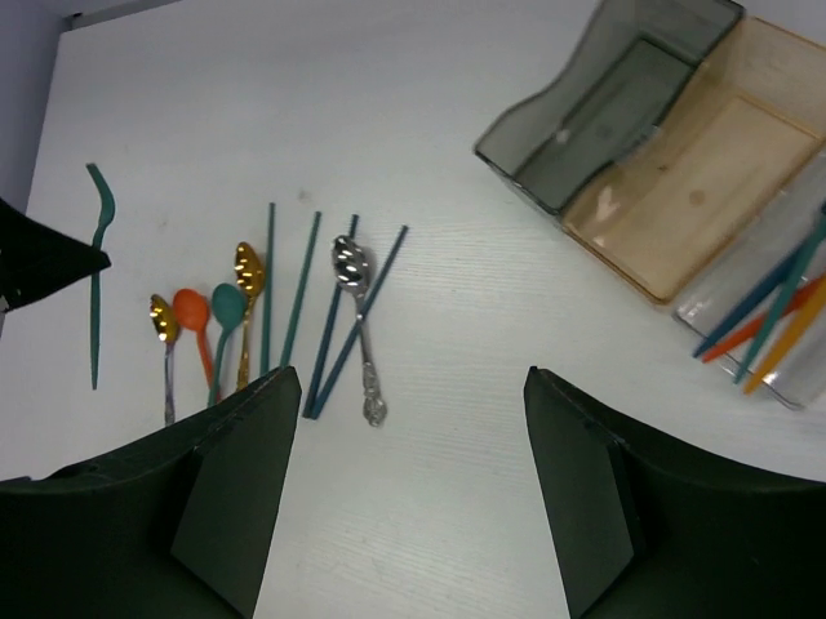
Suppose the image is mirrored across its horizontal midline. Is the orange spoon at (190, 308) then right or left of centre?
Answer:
Left.
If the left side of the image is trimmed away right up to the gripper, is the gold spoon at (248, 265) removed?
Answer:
Yes.
